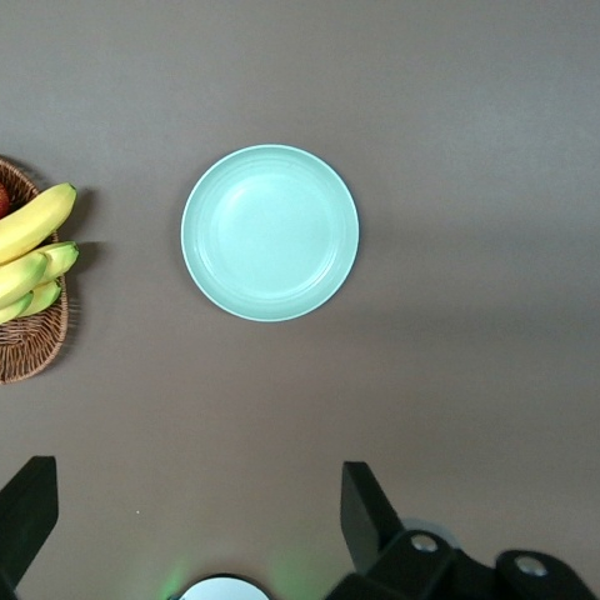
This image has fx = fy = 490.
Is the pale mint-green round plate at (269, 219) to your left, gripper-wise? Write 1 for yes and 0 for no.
0
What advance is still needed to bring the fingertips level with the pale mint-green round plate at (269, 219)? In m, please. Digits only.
0.408
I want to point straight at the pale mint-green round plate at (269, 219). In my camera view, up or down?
up
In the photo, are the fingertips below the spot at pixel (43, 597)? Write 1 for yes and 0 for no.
0
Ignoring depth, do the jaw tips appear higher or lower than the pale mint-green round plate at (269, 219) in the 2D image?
lower
